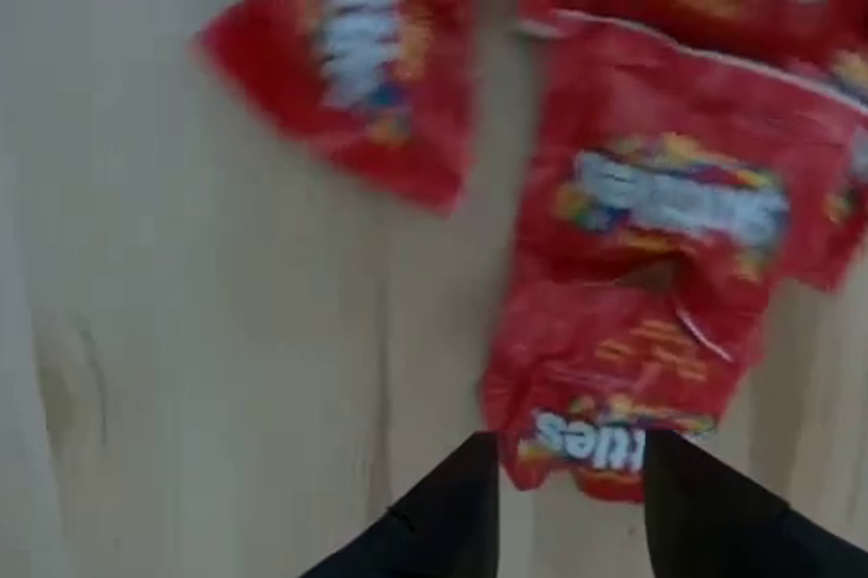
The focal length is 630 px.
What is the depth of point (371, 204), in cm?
16.7
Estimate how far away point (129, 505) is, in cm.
17.9
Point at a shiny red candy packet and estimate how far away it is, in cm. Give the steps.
Pixel: (600, 375)
Edge pixels: (484, 375), (724, 407)
Size in pixels = sqrt((724 - 484)^2 + (407 - 375)^2) = 242 px
True size ≈ 7.1 cm
Depth = focal length * true size / size in pixels = 630 * 7.1 / 242 = 18.5 cm
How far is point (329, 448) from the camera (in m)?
0.185
